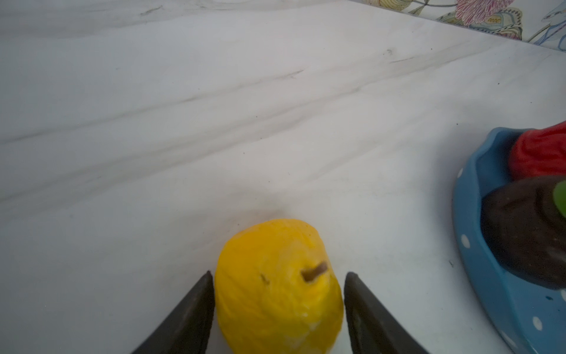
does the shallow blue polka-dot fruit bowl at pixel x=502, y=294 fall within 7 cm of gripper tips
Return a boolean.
false
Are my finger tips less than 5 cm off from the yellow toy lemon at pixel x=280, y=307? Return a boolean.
true
